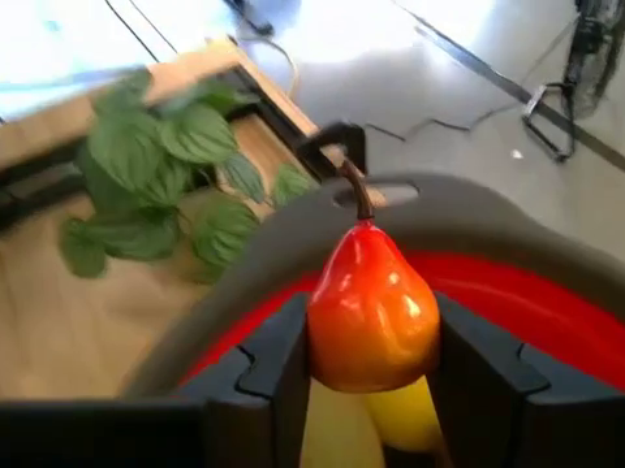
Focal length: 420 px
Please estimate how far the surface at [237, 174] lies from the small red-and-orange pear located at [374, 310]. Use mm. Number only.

291

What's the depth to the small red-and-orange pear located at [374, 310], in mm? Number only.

85

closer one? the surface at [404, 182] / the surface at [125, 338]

surface at [404, 182]

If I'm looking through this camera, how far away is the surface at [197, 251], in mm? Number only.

333

